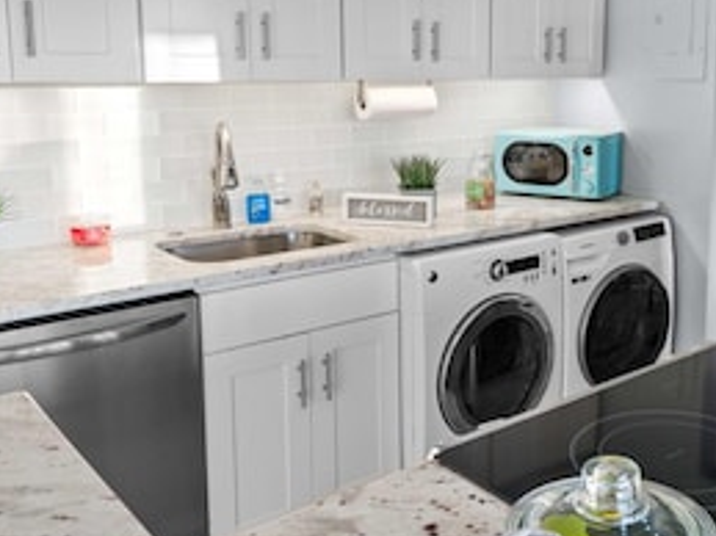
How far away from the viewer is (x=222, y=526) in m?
2.68

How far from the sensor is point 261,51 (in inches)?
113

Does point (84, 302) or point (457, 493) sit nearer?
point (457, 493)

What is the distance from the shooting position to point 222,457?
263 centimetres

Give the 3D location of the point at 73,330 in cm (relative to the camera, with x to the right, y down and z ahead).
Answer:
(-66, 14, 233)

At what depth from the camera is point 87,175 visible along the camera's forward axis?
2.98m

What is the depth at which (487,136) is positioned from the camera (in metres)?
3.86

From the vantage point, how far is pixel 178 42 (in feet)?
9.01

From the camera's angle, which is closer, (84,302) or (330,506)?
(330,506)

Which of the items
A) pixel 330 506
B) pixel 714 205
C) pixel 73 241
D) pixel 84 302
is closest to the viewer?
pixel 330 506

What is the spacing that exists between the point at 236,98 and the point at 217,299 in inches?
38.0

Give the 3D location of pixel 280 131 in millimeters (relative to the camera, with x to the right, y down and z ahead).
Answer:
(-270, -517, 3312)

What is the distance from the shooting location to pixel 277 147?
3.32m

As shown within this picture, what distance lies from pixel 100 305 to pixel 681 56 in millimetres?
2465

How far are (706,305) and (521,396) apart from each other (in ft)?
3.38

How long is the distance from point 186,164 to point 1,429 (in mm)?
2038

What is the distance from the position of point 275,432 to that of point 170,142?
41.9 inches

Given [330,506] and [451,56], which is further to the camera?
[451,56]

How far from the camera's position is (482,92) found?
3.81m

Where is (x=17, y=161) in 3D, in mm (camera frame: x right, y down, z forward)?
(-993, -338, 2871)

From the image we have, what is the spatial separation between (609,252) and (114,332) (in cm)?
186

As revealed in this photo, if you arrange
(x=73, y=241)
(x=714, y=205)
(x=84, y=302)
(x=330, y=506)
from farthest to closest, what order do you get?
1. (x=714, y=205)
2. (x=73, y=241)
3. (x=84, y=302)
4. (x=330, y=506)

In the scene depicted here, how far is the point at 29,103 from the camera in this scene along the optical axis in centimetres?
285
